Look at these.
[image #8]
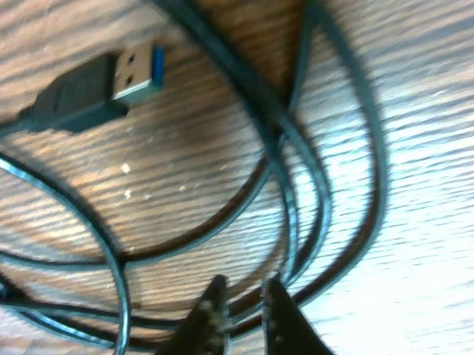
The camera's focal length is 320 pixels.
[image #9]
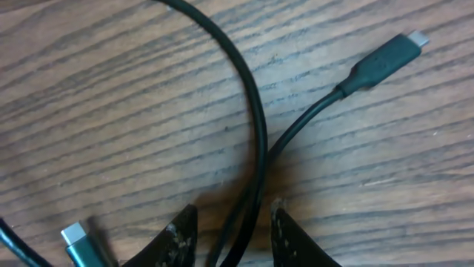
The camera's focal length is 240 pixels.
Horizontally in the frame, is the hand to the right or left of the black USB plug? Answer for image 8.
right

